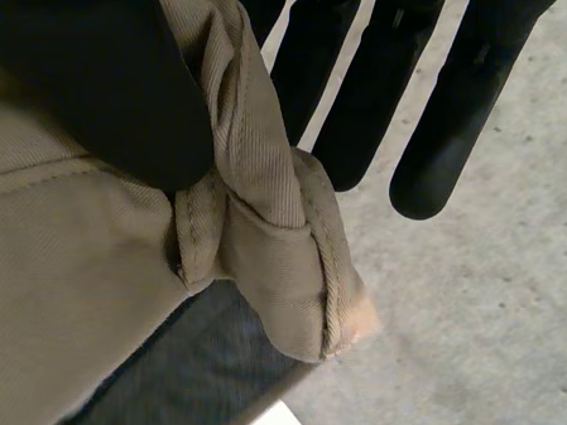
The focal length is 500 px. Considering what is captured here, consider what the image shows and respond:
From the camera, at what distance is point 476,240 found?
1.785ft

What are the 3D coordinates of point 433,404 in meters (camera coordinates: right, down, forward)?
(0.164, 0.209, 0.550)

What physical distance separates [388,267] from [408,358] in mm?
102

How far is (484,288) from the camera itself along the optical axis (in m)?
0.540

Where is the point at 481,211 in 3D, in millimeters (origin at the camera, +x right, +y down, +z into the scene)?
(213, -1, 543)

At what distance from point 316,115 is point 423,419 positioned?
36.7 centimetres

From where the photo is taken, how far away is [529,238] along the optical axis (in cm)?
52.8

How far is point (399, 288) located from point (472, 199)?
0.126 meters

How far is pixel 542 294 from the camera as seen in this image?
522 millimetres

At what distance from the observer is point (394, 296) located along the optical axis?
0.568 metres

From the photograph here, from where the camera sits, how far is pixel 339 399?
0.583 m

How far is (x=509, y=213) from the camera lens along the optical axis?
0.535 metres

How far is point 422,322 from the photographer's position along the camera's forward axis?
55.8cm

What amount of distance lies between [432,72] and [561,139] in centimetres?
15.2

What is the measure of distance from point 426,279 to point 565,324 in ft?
0.464

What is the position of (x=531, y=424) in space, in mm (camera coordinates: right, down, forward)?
(254, 218, 521)

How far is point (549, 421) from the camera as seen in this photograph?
0.515 m

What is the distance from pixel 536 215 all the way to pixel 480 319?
0.125 meters
